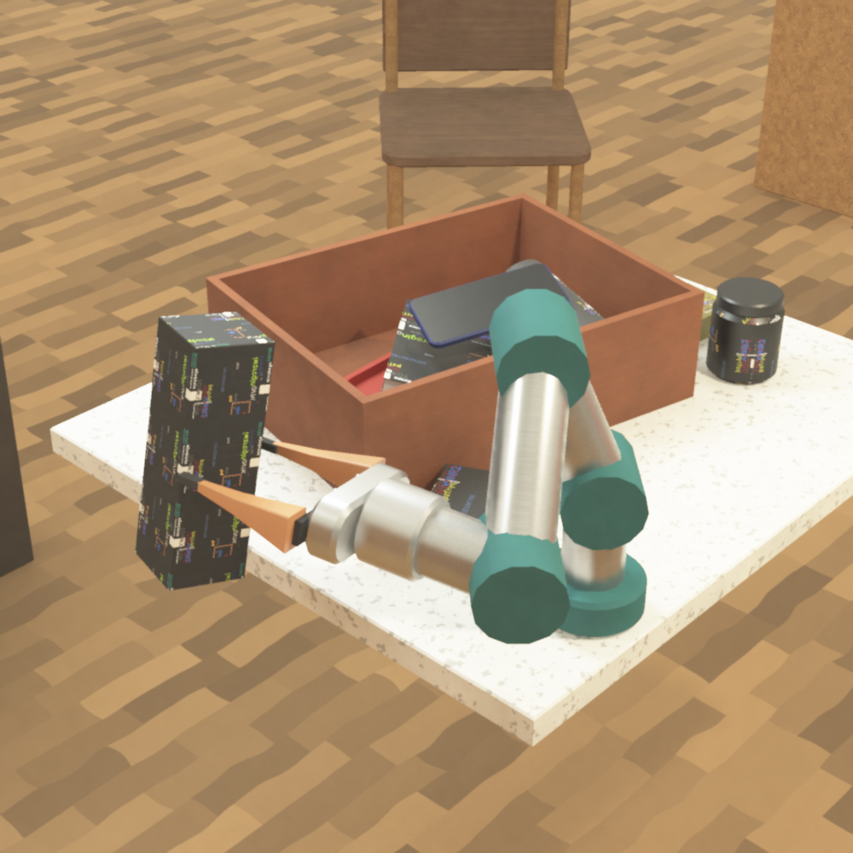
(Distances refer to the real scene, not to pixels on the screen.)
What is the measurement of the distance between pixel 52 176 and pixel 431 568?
135.89 inches

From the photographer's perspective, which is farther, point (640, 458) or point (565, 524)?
point (640, 458)

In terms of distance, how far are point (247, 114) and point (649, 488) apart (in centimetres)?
351.8

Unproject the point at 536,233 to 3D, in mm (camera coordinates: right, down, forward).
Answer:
(123, -216, 1767)

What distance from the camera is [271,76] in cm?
507.5

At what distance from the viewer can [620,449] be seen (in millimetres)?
1259

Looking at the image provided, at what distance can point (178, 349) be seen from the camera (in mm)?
1186

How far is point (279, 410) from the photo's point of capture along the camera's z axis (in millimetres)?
1532

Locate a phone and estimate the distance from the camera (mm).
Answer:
[475,304], 1575 mm

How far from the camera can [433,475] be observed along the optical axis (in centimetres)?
146.6

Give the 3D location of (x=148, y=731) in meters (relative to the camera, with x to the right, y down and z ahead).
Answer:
(-0.429, 0.471, 2.437)

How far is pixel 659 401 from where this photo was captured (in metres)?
1.604

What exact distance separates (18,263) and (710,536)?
9.192ft

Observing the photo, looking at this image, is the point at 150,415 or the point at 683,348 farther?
the point at 683,348

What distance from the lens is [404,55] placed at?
3.557 metres

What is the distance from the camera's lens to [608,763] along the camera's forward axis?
2.384m

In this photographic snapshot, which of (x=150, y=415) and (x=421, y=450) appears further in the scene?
(x=421, y=450)

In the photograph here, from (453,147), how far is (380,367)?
1724 mm

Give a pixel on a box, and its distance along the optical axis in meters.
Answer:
(202, 443), 1.202 meters
